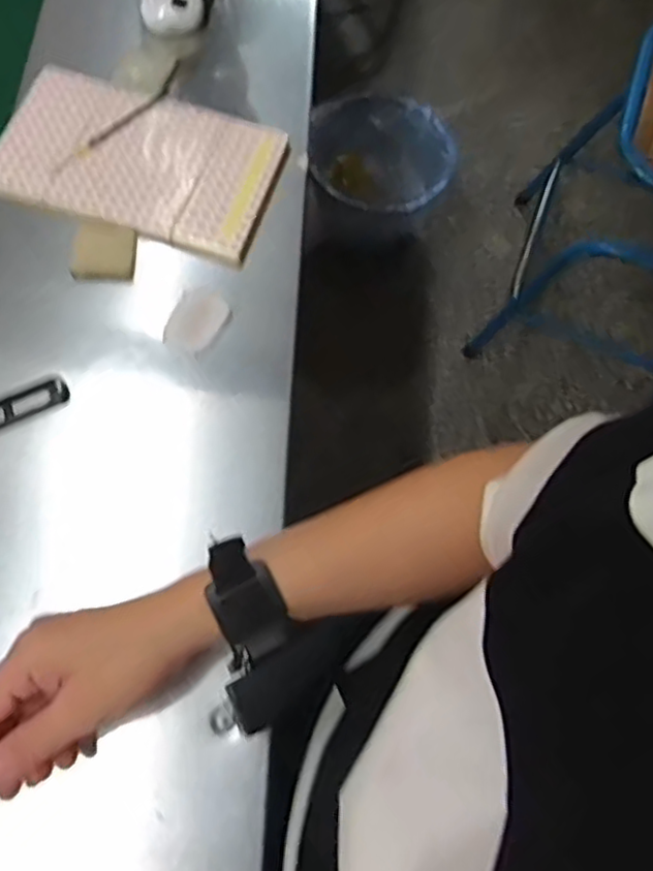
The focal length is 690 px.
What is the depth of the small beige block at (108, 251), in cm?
50.9
